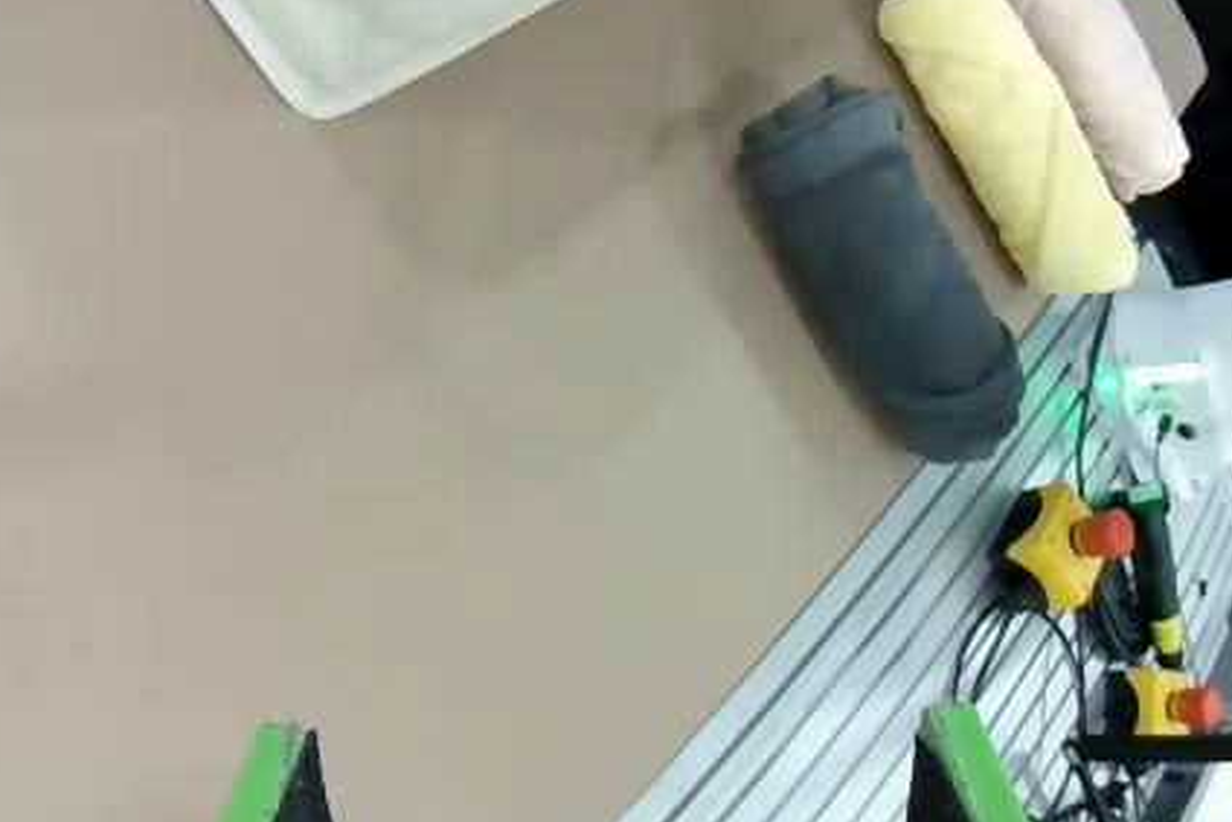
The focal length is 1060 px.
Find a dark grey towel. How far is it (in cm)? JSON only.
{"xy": [858, 236], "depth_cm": 48.7}
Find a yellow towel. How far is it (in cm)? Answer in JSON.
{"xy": [948, 24], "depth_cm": 56.5}
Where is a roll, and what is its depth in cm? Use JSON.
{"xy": [1085, 33], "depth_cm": 65.2}
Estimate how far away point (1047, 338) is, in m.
0.895
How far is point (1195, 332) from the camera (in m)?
0.884
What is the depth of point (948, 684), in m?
0.769
